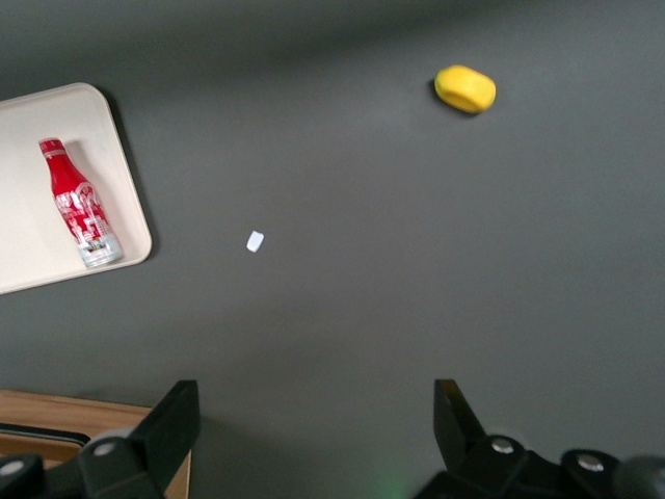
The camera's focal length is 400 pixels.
In this image, the depth of the bottle is roughly 568 mm.
Physically, the bottle is about 190 mm in length.
